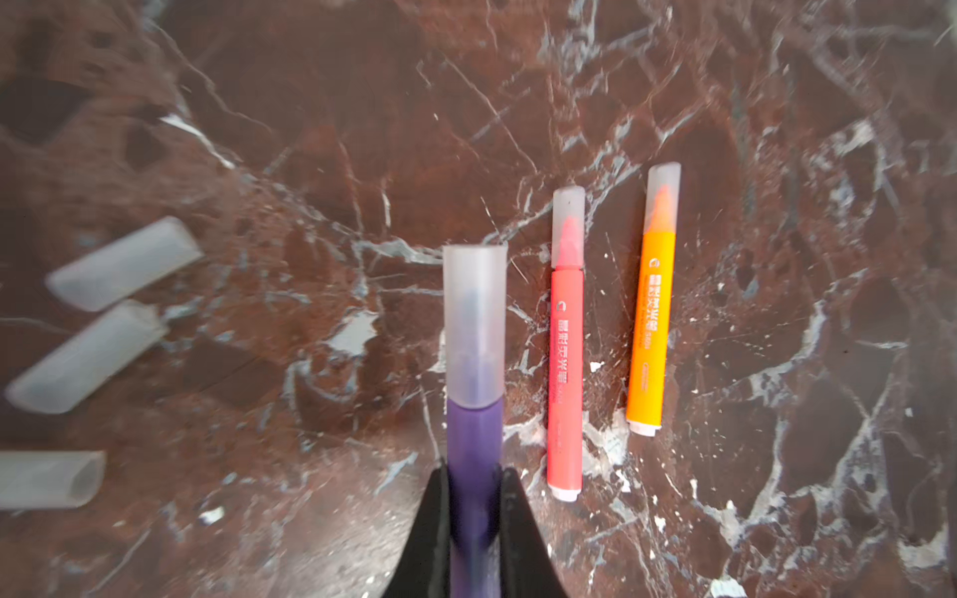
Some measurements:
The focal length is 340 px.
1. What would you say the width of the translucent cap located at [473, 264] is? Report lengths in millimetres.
14
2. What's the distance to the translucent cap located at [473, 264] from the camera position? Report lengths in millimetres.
75
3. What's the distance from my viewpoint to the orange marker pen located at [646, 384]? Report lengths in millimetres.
168
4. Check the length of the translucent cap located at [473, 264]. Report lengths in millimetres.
36
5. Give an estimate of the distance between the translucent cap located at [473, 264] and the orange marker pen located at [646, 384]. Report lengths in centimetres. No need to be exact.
14
